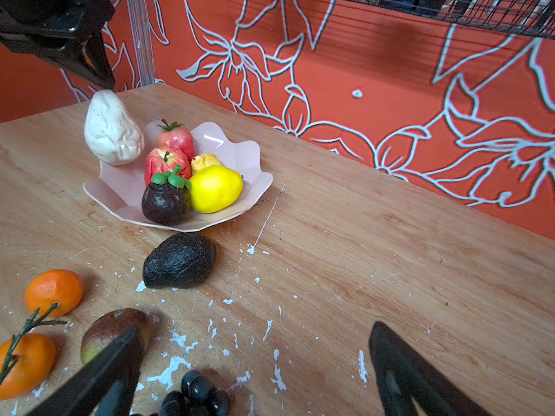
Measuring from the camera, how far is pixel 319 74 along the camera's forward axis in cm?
52.4

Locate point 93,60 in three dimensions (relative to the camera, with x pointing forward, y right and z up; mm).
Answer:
(271, -234, 175)

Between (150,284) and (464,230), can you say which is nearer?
(150,284)

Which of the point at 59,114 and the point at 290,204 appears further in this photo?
the point at 59,114

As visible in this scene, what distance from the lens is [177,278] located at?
0.242 m

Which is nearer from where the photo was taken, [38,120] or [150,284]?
[150,284]

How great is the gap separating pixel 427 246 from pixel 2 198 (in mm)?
658

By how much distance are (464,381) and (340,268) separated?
6.32 inches

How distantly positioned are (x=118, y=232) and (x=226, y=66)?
0.496 meters

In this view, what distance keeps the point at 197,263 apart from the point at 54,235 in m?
0.209

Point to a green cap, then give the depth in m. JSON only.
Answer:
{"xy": [165, 201], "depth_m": 0.275}

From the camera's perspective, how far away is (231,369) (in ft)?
0.746

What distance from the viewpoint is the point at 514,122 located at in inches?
17.27

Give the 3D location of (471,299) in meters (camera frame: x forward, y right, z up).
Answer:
(0.354, 0.269, -0.119)

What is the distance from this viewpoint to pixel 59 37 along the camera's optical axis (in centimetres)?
22.4

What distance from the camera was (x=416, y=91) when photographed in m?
0.471

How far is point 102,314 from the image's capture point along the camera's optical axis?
0.235 metres

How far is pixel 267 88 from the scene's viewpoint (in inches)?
23.19
